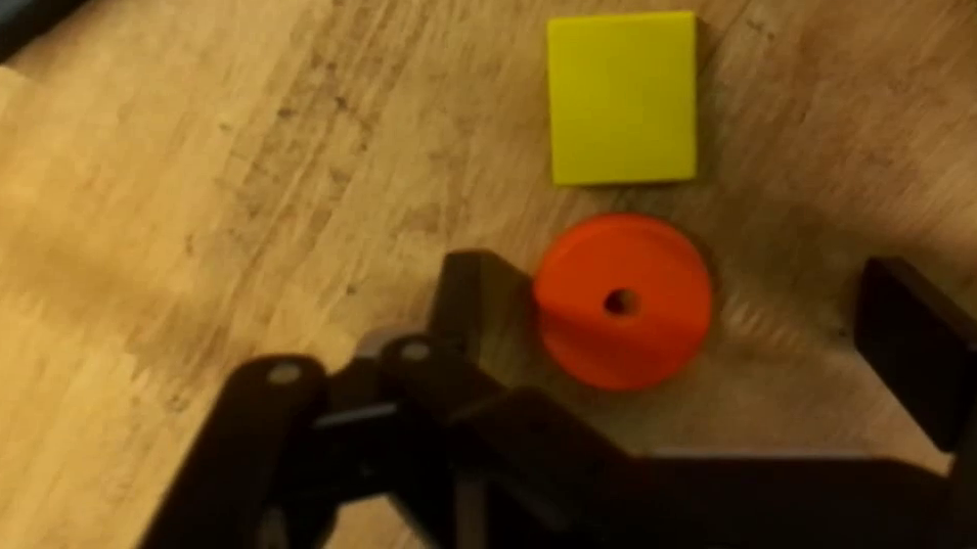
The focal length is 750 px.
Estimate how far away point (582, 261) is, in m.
0.147
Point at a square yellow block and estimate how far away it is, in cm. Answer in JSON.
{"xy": [621, 54], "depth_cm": 13.9}
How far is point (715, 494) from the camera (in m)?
0.088
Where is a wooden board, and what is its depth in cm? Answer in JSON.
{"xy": [180, 197], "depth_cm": 15.4}
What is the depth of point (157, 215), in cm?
15.5
